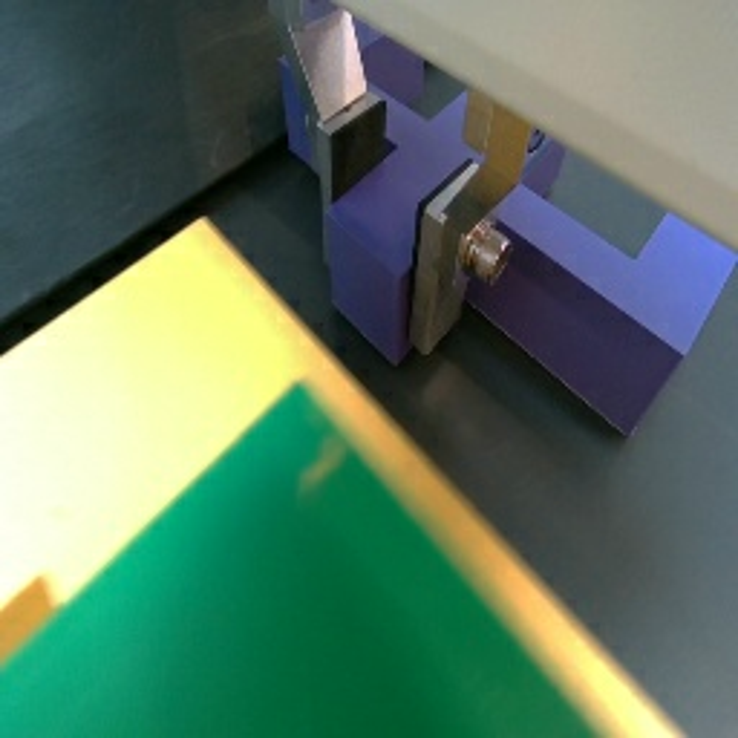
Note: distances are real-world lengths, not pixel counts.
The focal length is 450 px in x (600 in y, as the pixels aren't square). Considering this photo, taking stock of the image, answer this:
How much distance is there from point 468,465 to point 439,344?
3.5cm

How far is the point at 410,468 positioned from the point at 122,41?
17.2 cm

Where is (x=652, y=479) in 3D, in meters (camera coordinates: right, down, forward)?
(0.082, 0.023, 0.125)

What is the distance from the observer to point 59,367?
3.10 inches

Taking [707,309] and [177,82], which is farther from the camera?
[177,82]

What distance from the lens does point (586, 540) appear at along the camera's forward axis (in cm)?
11.7

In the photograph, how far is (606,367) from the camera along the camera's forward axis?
4.98 inches

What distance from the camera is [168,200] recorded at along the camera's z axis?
0.174 m

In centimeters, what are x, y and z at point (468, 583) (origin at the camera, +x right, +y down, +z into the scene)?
(0.8, 1.2, 3.3)

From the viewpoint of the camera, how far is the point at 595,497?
123 mm

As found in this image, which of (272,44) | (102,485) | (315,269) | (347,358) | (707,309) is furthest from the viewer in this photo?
(272,44)

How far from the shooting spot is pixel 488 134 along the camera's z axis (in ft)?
0.391

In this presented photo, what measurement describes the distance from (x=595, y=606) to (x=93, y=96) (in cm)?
20.1

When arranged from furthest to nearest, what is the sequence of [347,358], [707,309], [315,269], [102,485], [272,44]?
[272,44], [315,269], [347,358], [707,309], [102,485]

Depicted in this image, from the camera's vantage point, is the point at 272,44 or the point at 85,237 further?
the point at 272,44

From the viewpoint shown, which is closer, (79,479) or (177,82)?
(79,479)

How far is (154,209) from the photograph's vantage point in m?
0.172

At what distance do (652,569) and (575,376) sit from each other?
44mm

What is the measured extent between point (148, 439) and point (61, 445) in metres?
0.014

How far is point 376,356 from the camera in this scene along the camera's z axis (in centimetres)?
14.9

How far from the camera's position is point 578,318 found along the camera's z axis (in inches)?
4.96

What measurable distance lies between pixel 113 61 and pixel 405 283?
5.10 inches

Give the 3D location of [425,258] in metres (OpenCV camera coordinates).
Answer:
(0.017, -0.022, 0.118)
